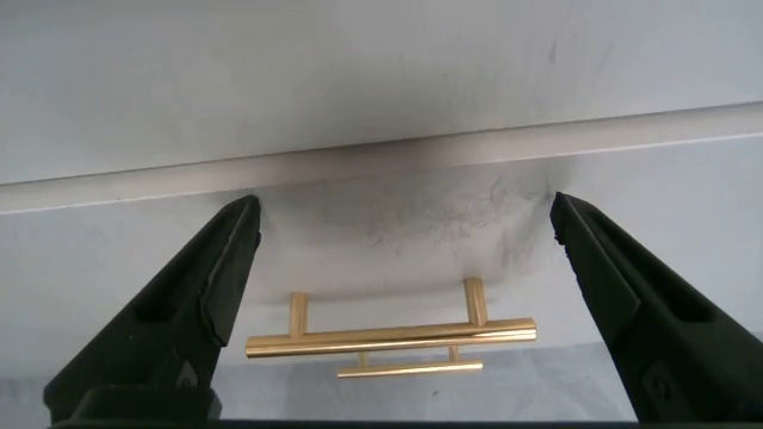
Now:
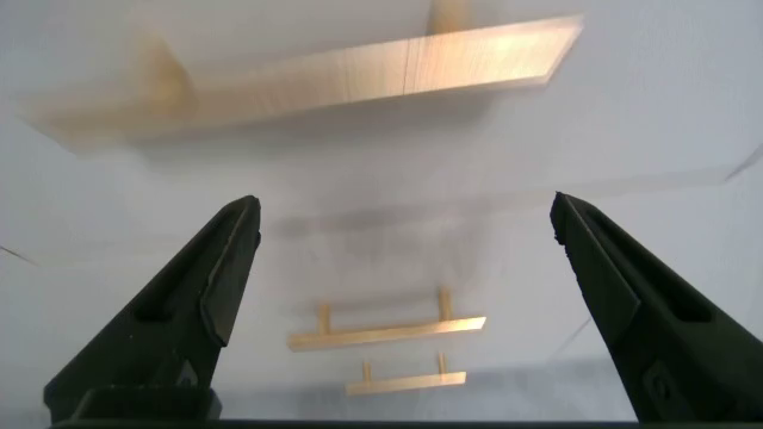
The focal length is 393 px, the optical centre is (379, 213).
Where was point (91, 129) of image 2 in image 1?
out of view
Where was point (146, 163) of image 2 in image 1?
out of view
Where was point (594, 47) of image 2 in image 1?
out of view
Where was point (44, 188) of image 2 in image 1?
out of view
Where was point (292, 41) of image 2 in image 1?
out of view
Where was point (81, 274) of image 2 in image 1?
out of view
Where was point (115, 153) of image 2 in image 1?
out of view
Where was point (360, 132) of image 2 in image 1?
out of view
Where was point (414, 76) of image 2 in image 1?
out of view
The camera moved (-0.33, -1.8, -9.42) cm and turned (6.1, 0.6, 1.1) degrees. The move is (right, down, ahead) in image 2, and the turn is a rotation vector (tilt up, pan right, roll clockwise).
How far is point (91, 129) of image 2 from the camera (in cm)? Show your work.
Same point in image 1: out of view, so can't triangulate
Depth by eye ≈ 17.6 cm
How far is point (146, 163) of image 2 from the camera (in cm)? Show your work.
Same point in image 1: out of view, so can't triangulate
Depth by eye ≈ 19.7 cm
